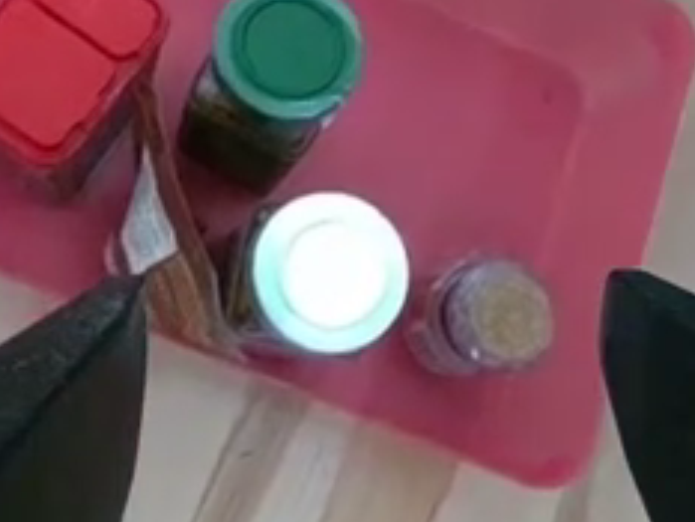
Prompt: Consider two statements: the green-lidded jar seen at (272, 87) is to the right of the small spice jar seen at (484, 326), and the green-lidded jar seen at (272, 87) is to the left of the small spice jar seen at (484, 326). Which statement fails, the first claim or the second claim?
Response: the first claim

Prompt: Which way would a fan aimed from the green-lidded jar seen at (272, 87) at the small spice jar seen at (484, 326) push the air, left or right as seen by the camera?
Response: right

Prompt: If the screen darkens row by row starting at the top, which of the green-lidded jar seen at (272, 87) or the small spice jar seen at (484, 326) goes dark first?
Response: the green-lidded jar

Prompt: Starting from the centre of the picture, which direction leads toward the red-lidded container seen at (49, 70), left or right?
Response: left

